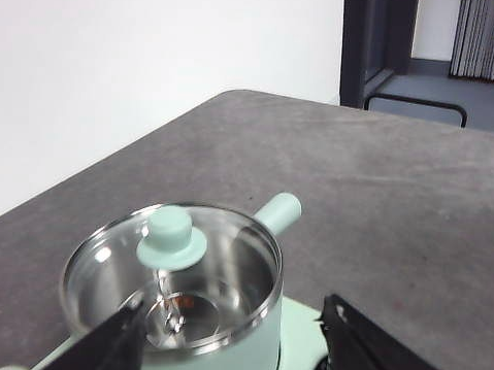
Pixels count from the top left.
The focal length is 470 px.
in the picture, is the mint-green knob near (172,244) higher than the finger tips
yes
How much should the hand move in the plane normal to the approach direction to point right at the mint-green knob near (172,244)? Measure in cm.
left: 4.3 and down: 6.9
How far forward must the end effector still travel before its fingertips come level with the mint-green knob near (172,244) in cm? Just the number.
18.0
